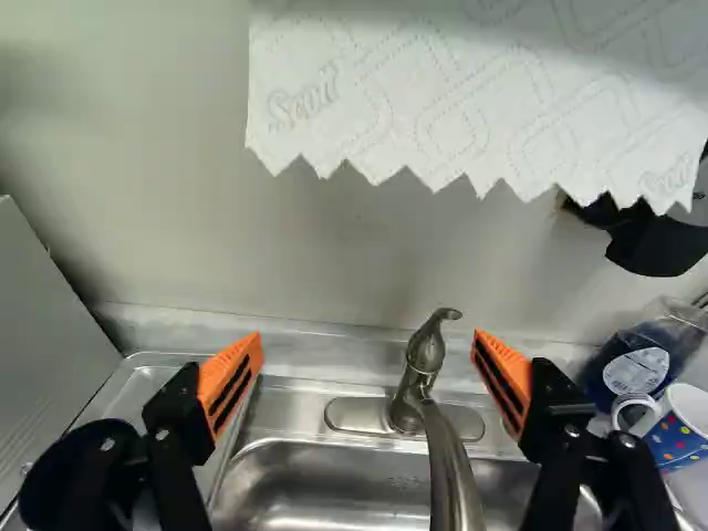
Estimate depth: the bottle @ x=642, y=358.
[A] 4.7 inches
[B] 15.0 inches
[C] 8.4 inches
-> B
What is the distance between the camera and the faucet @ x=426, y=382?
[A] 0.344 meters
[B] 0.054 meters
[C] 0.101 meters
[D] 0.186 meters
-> A
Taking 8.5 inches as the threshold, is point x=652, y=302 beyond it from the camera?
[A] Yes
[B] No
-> A
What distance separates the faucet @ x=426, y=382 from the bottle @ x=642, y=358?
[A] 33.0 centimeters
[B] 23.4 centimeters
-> A
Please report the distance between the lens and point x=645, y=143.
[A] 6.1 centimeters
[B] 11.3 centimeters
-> B
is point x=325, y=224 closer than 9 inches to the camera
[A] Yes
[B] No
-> B
